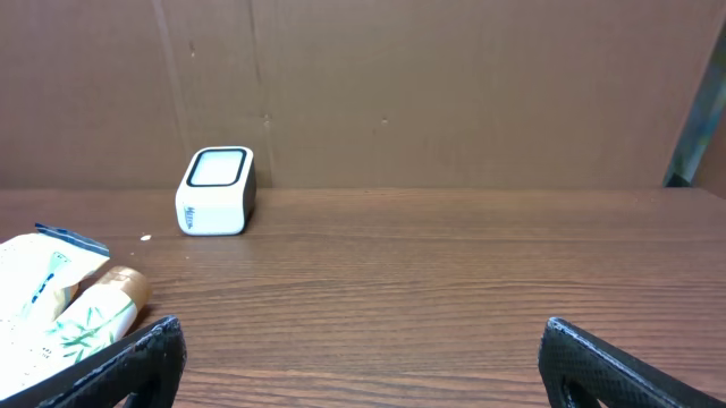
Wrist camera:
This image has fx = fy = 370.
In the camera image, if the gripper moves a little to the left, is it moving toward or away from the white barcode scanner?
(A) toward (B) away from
(A) toward
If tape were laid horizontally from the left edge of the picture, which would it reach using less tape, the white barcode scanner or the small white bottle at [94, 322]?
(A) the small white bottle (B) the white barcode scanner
(A) the small white bottle
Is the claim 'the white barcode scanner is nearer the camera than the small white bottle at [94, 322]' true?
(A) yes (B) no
(B) no
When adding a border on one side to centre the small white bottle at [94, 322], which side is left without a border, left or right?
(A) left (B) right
(B) right
